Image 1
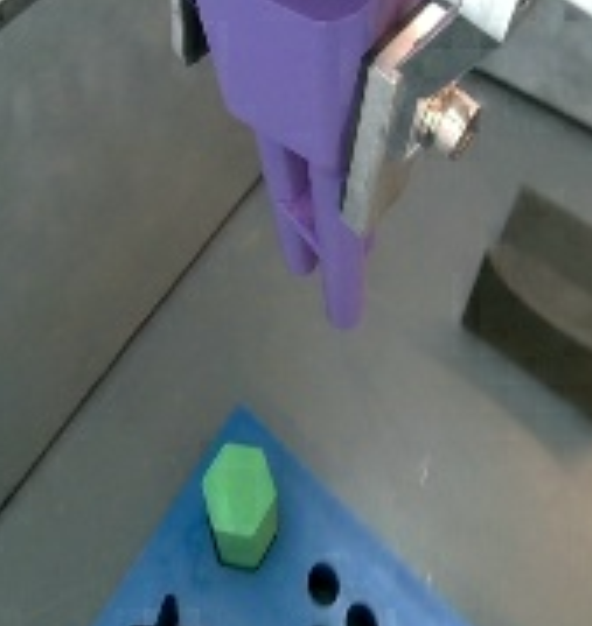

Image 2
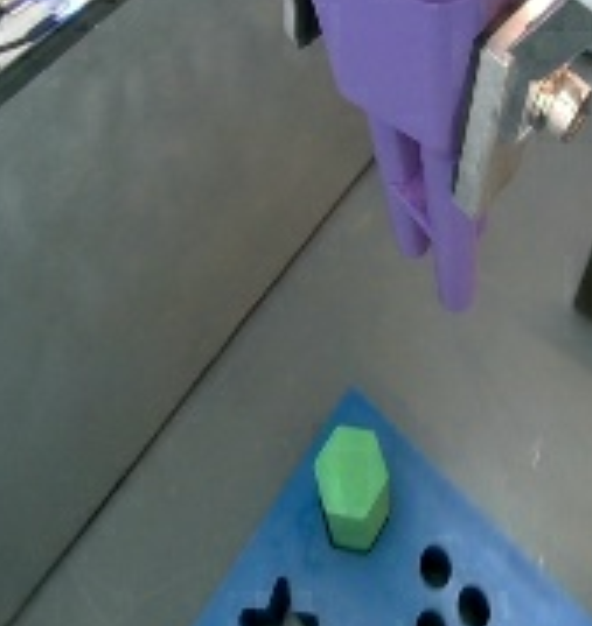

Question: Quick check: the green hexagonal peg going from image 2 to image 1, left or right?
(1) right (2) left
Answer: 2

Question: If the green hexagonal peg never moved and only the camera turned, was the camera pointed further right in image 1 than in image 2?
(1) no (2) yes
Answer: 2

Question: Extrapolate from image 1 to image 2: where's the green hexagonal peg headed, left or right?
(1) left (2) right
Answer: 2

